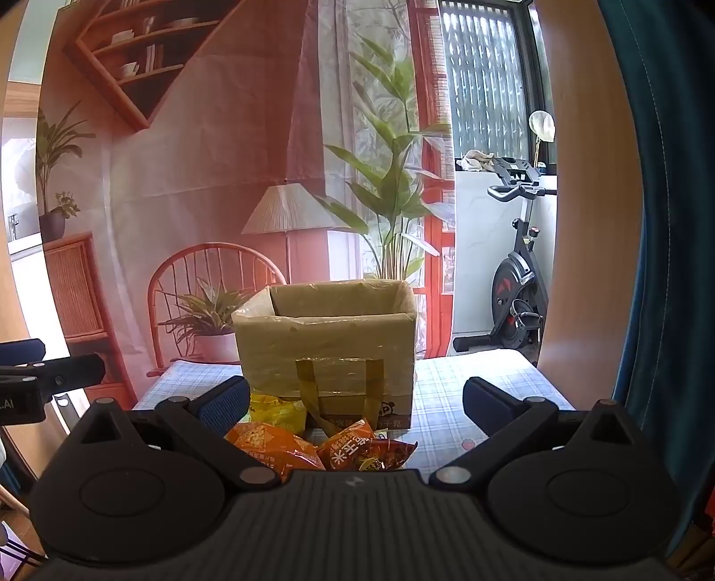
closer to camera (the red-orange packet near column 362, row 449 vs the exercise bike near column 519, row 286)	the red-orange packet
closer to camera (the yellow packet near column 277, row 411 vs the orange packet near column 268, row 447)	the orange packet
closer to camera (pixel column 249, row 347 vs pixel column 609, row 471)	pixel column 609, row 471
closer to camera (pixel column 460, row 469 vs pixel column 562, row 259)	pixel column 460, row 469
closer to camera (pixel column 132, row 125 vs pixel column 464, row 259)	pixel column 132, row 125
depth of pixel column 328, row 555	3.7 centimeters
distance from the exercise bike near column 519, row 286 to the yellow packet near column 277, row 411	130.8 centimeters
